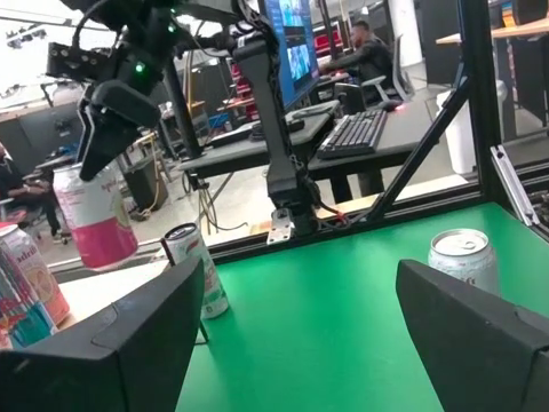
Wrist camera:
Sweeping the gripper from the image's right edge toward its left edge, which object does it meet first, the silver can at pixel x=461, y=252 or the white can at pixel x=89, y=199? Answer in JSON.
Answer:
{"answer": "the silver can"}
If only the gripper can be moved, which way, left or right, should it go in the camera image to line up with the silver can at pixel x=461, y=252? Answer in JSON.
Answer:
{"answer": "right"}
